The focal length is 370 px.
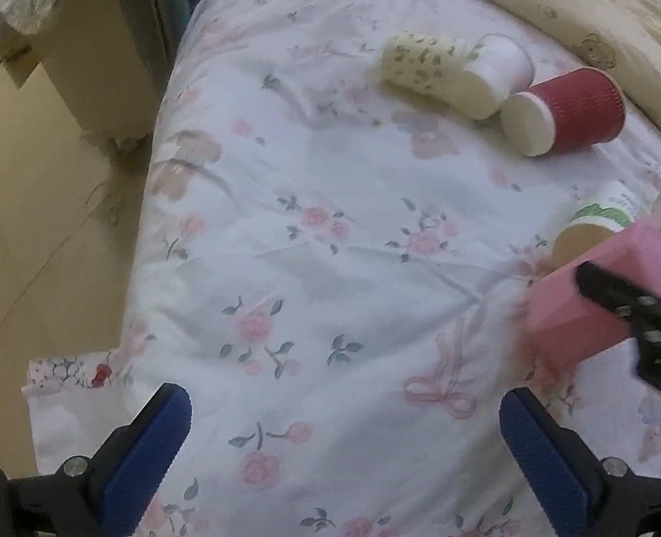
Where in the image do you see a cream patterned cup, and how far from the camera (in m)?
(428, 65), 0.268 m

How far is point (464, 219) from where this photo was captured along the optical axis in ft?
0.834

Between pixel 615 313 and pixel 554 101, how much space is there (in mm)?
207

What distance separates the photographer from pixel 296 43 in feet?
1.058

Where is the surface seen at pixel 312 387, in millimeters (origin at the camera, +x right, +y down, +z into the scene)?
(-10, 66, 197)

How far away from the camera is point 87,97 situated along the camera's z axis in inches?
24.81

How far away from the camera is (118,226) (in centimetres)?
79.6

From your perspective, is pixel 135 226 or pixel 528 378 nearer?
pixel 528 378

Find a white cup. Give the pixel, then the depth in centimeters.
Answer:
(502, 67), 26.3 centimeters

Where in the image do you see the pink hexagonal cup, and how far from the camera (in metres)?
(592, 310), 0.157 metres

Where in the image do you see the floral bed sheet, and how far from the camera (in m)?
(317, 271), 0.230 m

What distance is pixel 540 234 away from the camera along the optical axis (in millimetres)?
252

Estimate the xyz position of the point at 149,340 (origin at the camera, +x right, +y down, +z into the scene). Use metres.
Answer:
(-0.108, 0.042, 0.194)

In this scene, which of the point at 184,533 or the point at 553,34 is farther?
the point at 553,34

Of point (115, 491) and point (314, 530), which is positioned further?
point (314, 530)

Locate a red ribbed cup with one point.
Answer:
(569, 112)

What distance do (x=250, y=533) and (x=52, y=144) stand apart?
133.1 cm

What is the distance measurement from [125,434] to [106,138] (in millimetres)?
993

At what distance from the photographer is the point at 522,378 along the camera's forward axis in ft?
0.679

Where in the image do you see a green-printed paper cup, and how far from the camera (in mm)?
(594,220), 196 mm

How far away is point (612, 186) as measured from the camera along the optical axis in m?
0.221

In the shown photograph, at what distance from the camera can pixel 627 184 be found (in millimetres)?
286

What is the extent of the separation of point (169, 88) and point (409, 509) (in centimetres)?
39.9
